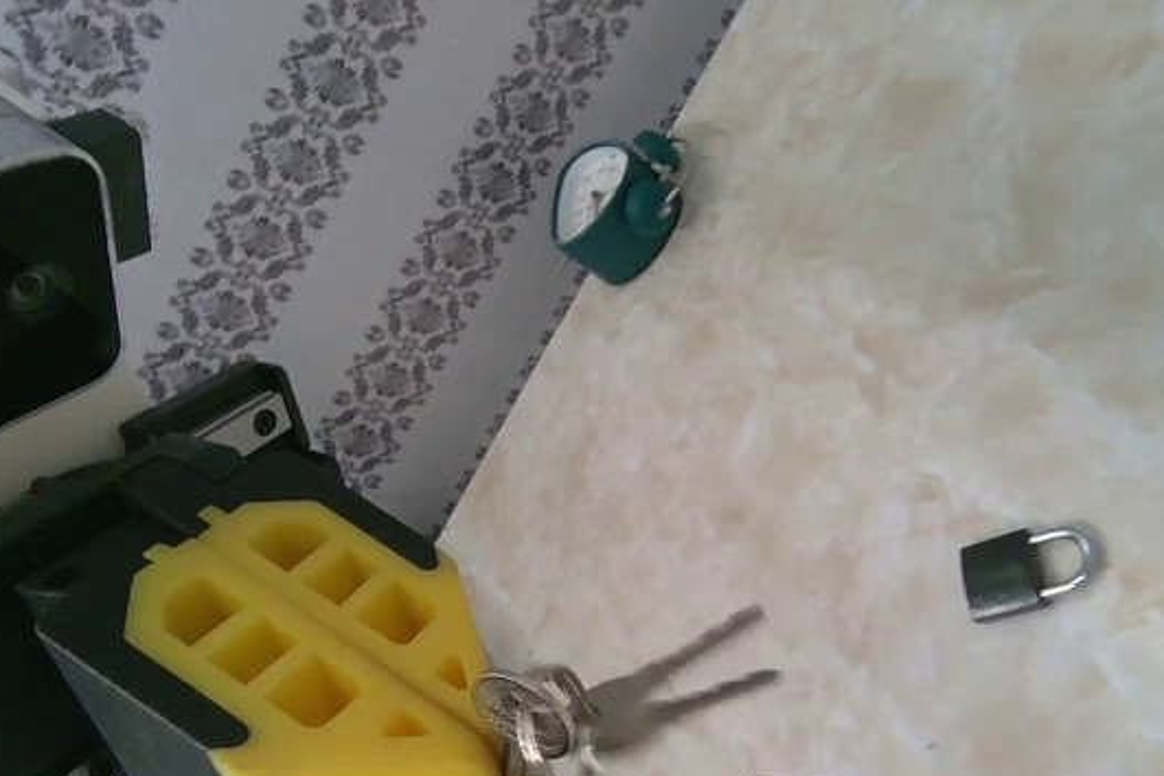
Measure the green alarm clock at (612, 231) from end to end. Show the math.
Actual size ≈ 9.1 cm
Edges: (604, 280), (627, 144)
Size in the image = √((627 - 604)² + (280 - 144)²) = 138 px
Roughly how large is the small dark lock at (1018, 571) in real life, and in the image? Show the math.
Actual size ≈ 4.9 cm
Edges: (965, 586), (1095, 552)
Size in the image = √((1095 - 965)² + (586 - 552)²) = 134 px
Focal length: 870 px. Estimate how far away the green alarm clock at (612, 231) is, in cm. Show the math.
Distance = focal length × actual size / size in the image = 870 × 9.1 / 138 = 57.4 cm
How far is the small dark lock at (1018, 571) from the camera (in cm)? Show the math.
Distance = focal length × actual size / size in the image = 870 × 4.9 / 134 = 31.8 cm
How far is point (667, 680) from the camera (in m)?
0.47
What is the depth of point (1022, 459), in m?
0.36
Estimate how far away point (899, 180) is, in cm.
45.6
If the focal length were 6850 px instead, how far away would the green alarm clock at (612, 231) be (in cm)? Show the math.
Distance = focal length × actual size / size in the image = 6850 × 9.1 / 138 = 451.7 cm
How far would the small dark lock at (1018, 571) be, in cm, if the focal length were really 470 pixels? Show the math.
Distance = focal length × actual size / size in the image = 470 × 4.9 / 134 = 17.2 cm
